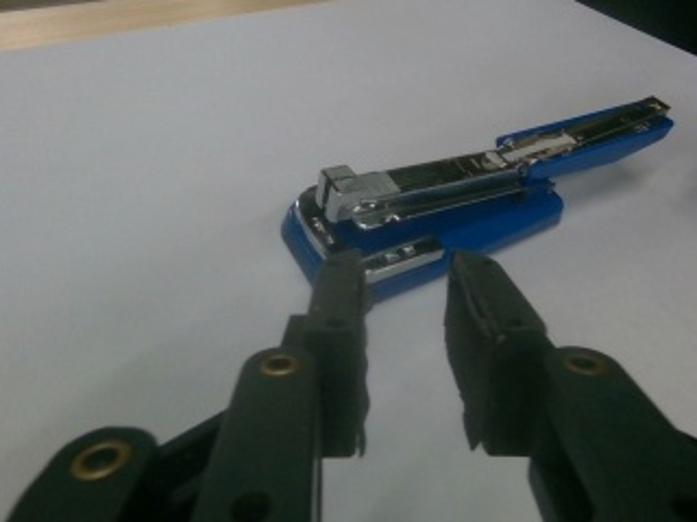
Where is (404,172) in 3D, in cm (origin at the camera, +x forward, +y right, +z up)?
(19.0, 2.2, 3.6)

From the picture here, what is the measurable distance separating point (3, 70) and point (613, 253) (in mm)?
328

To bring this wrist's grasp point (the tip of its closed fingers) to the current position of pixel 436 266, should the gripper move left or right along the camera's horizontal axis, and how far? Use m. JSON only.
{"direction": "right", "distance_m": 0.024}

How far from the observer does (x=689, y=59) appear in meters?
0.430

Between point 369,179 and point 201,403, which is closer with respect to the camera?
point 201,403

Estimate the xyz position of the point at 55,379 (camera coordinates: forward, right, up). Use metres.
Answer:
(0.149, -0.092, -0.037)

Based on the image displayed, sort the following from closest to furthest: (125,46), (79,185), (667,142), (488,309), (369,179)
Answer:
(488,309)
(369,179)
(79,185)
(125,46)
(667,142)

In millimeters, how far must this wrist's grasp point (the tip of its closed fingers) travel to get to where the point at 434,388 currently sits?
66

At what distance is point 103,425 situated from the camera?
142 millimetres

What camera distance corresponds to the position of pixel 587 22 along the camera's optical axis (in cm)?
45.4

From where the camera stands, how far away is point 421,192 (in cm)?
18.9

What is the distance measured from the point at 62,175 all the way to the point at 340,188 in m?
0.130

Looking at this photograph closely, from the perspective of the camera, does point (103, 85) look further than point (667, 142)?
No

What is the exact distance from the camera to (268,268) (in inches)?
7.50

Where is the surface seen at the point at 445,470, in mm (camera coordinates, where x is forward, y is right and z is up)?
(146, 30, -66)

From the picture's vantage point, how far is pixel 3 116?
9.01 inches

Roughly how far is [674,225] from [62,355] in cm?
29.0

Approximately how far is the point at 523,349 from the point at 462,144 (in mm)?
217

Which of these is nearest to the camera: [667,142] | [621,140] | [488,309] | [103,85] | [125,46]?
[488,309]

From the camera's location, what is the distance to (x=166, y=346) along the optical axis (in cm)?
16.2

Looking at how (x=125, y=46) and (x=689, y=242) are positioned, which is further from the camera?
(x=125, y=46)

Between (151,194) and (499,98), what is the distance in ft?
0.760

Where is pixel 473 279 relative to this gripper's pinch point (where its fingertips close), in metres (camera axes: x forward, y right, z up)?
(-0.022, 0.012, 0.004)

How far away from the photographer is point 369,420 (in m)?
0.154

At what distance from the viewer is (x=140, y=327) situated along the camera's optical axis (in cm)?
16.5

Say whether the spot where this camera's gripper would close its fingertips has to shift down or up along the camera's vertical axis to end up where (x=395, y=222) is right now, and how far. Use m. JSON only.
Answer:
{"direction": "up", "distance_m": 0.023}

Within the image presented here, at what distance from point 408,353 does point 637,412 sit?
0.116 metres
